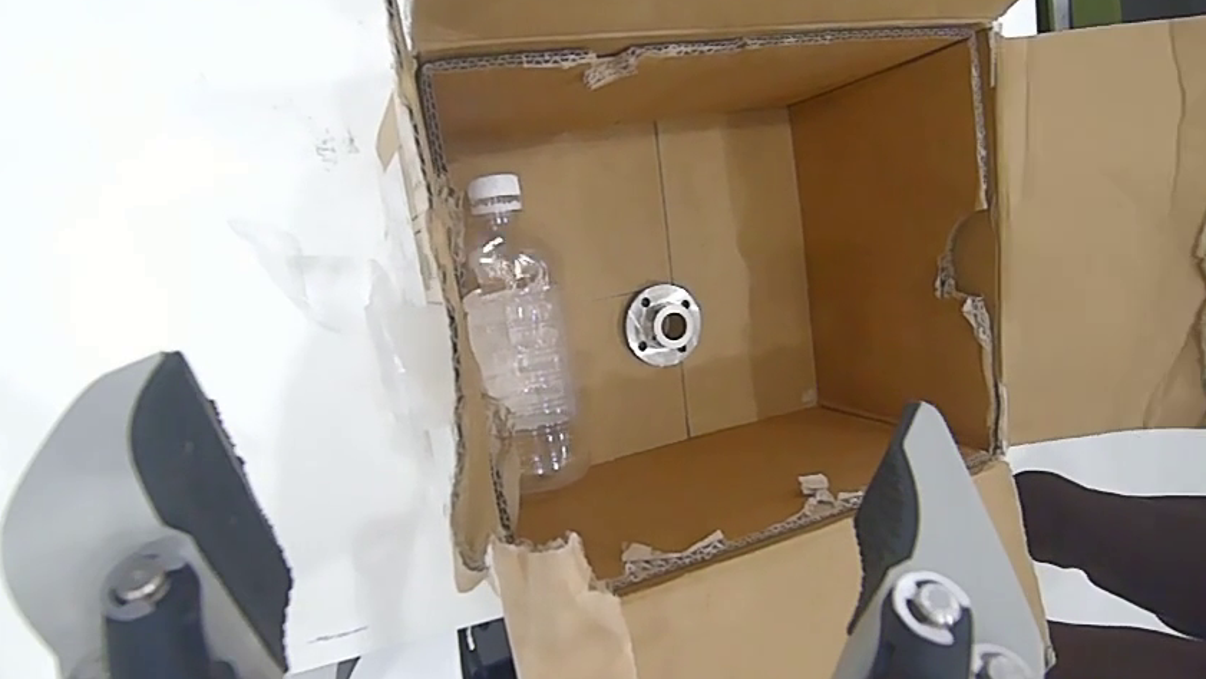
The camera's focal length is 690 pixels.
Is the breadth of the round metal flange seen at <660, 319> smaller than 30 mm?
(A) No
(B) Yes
A
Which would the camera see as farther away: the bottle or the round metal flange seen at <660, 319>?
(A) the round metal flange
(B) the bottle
A
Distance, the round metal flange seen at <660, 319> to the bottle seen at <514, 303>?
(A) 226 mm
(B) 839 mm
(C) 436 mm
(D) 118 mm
D
